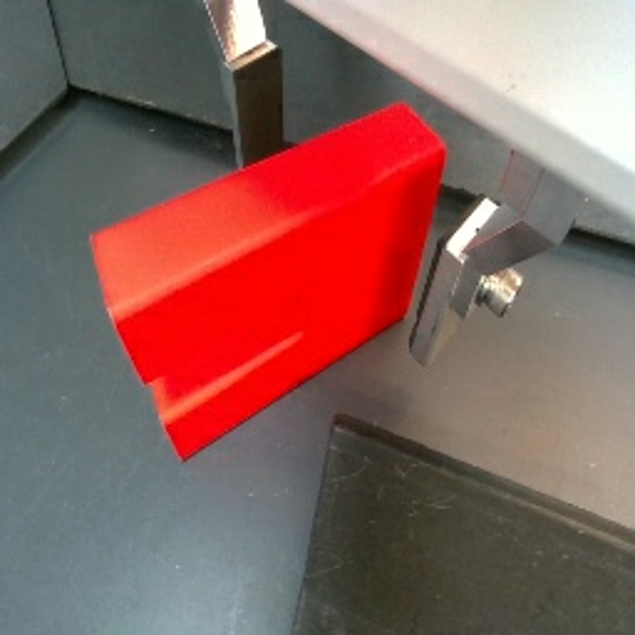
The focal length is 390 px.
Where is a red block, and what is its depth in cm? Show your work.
Position in the image: (224, 296)
Edges: (127, 351), (433, 202)
Apparent span = sqrt((433 - 127)^2 + (351 - 202)^2) = 340 px
Physical span: about 9.7 cm
Depth = focal length * physical span / apparent span = 390 * 9.7 / 340 = 11.1 cm
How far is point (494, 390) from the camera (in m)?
0.151
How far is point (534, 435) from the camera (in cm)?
14.2
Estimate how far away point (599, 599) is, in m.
0.093
